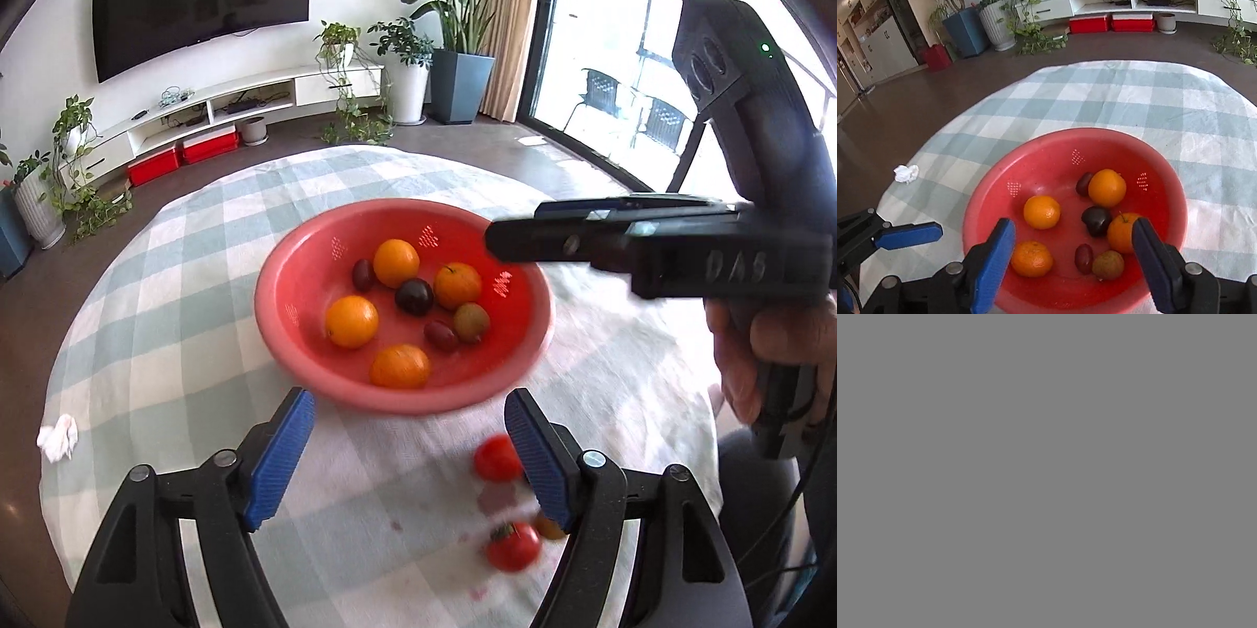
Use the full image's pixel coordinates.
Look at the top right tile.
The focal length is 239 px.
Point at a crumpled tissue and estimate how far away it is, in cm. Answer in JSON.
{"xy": [906, 173], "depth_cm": 35.6}
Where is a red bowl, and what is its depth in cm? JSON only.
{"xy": [1056, 141], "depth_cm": 26.5}
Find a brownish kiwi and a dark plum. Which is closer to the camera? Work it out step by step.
Brownish kiwi: at (1107, 265), depth ≈ 18.8 cm
Dark plum: at (1095, 220), depth ≈ 22.2 cm
Compare the depths: 18.8 < 22.2
Closer: brownish kiwi
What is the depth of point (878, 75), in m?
3.062
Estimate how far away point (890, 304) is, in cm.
4.8
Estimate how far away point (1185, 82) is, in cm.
38.1
